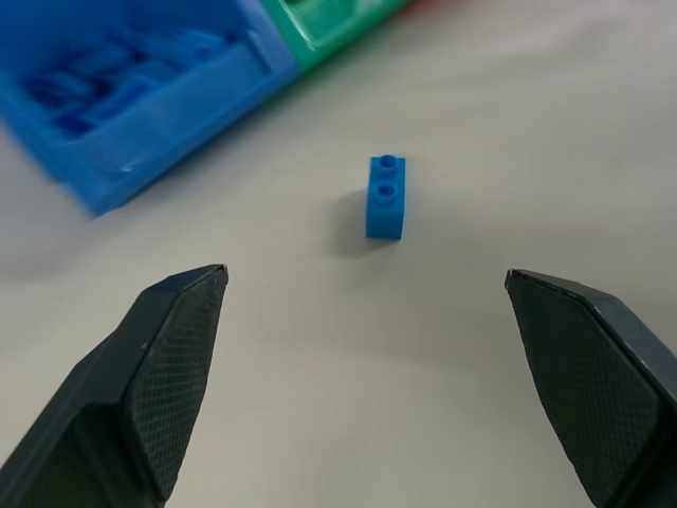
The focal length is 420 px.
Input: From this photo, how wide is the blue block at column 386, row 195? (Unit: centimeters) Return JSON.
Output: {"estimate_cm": 1.6}
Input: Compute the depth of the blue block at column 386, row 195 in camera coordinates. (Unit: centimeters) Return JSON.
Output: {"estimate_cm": 18.3}
